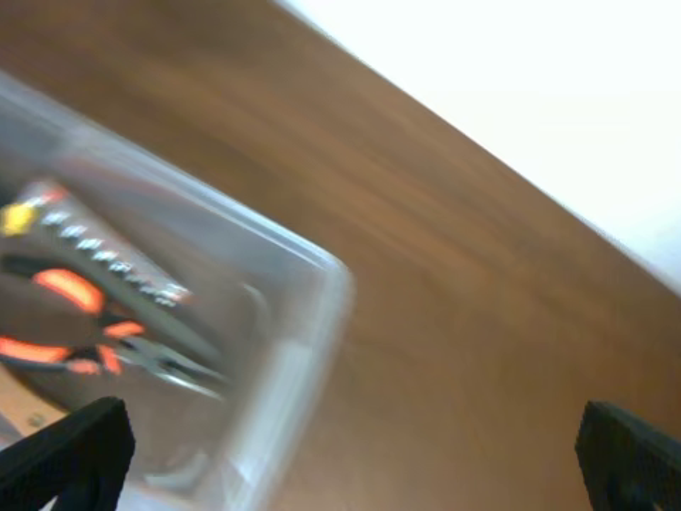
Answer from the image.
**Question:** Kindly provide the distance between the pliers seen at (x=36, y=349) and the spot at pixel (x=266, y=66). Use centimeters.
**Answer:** 28.2

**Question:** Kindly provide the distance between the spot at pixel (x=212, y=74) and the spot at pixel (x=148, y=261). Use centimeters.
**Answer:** 16.7

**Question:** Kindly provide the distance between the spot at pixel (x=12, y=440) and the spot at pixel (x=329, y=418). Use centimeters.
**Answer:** 20.6

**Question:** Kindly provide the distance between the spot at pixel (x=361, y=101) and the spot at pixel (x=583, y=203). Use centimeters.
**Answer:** 25.3

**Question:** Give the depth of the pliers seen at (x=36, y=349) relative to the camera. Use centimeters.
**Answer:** 29.7

